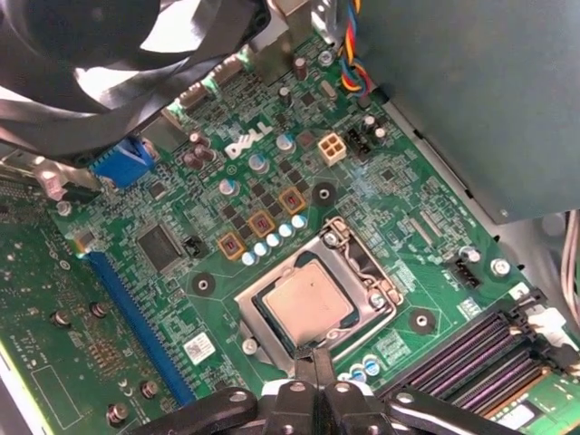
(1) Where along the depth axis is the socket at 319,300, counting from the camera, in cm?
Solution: 16.7 centimetres.
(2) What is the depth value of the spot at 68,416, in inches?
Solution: 4.5 inches.
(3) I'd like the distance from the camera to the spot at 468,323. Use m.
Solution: 0.163 metres.
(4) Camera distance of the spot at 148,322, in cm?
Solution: 18.0 centimetres.
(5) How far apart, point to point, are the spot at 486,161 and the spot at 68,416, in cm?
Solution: 18.0 centimetres.
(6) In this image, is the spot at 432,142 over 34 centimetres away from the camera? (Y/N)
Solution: N.
